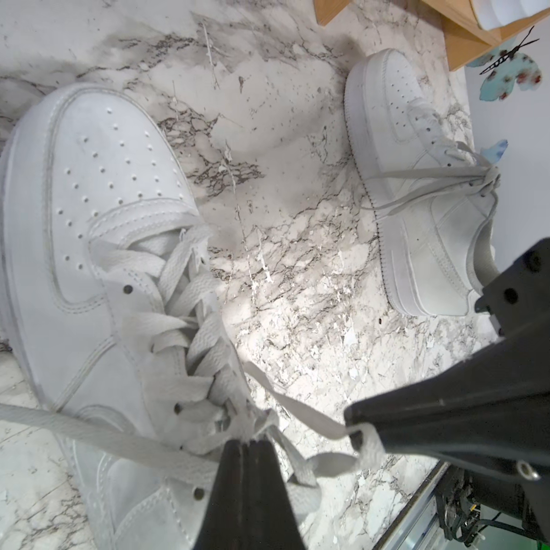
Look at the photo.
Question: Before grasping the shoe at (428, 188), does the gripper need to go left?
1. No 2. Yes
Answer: 1. No

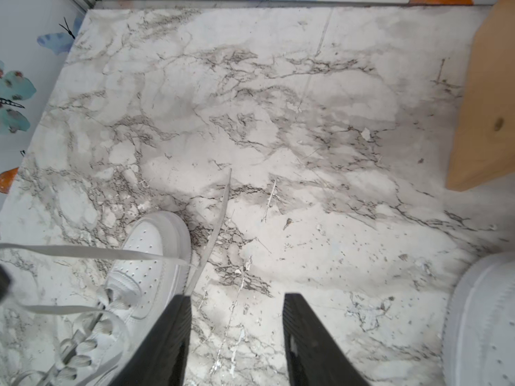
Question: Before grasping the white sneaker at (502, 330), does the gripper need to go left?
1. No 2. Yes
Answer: 1. No

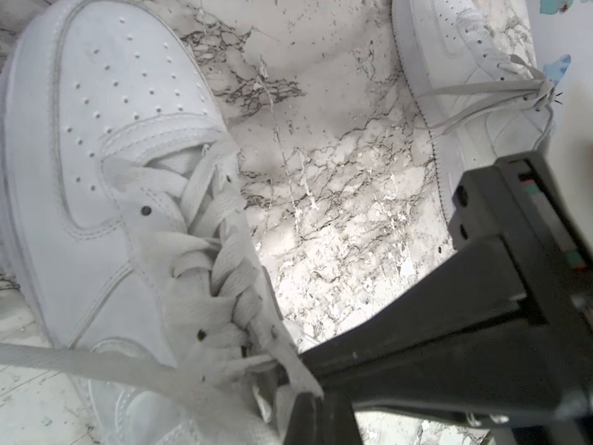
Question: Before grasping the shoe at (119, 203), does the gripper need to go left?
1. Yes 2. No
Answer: 1. Yes

